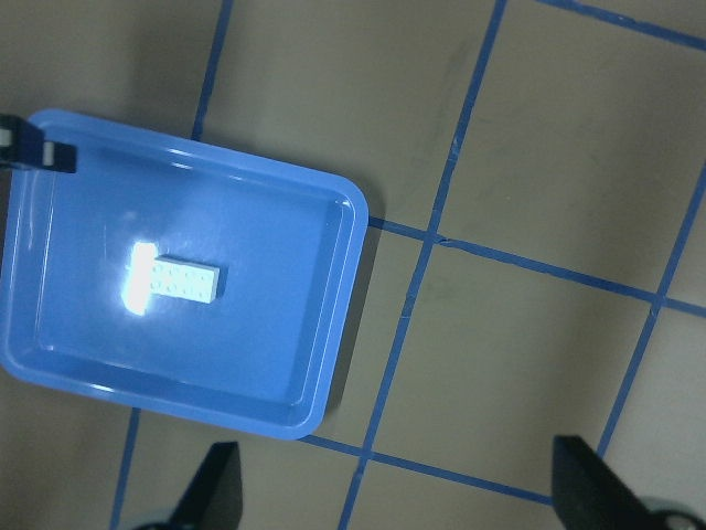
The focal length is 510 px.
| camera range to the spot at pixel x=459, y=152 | 19.4 in |
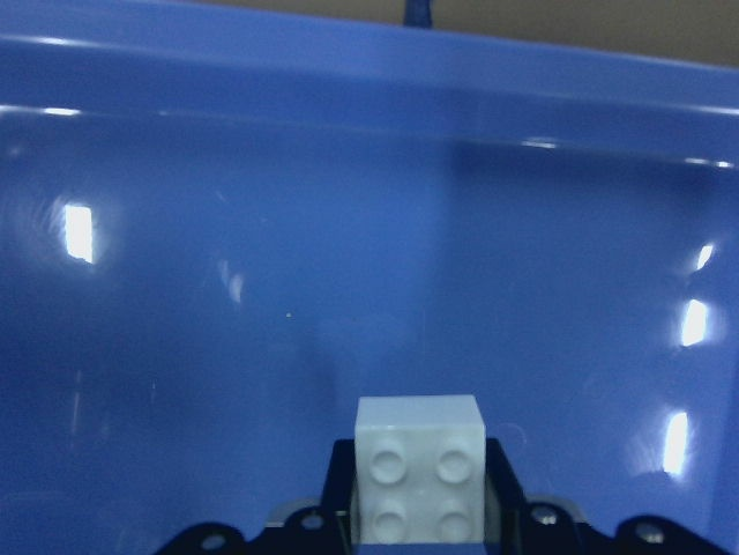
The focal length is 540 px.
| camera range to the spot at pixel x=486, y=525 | 5.6 in |
